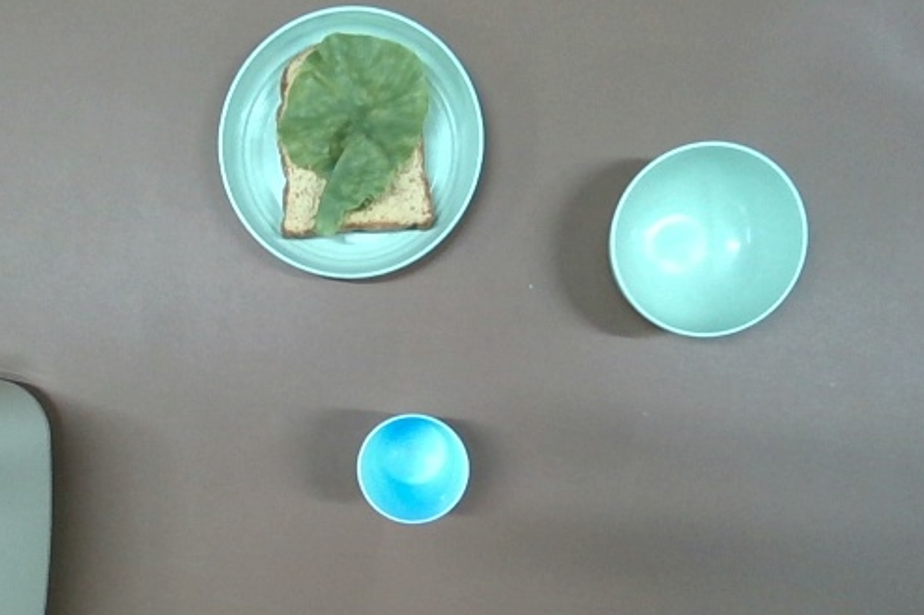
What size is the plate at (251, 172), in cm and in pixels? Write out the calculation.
Physical span ~ 20.2 cm
Opposite edges: (351, 6), (351, 279)
Apparent span = 279 - 6 = 273 px
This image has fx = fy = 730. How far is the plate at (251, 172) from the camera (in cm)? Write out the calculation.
Depth = focal length * physical span / apparent span = 730 * 20.2 / 273 = 54.0 cm
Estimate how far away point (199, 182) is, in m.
0.573
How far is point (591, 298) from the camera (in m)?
0.565
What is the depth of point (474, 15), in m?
0.549
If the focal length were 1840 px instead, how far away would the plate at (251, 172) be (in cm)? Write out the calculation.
Depth = focal length * physical span / apparent span = 1840 * 20.2 / 273 = 136.1 cm
